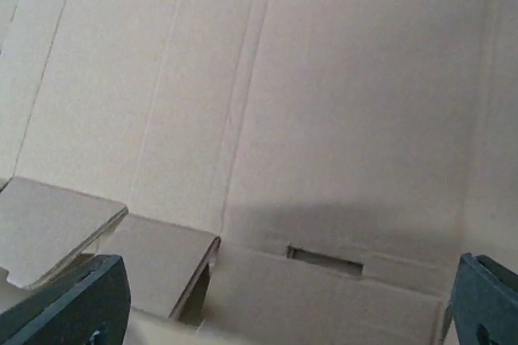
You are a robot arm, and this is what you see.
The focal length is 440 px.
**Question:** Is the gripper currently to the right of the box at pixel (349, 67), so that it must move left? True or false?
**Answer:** False.

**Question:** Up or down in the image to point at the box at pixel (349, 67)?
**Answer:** Up.

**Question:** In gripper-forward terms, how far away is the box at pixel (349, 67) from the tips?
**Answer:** 9.4 centimetres.

